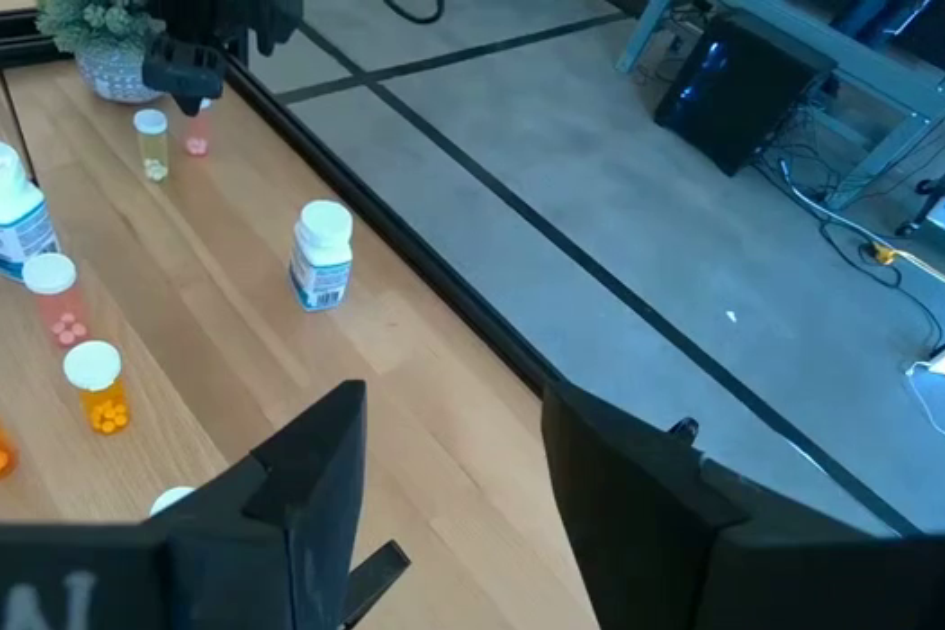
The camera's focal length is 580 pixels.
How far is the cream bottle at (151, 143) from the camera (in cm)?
54.0
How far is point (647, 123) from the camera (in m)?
2.743
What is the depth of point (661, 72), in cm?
316.1
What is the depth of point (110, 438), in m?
0.340
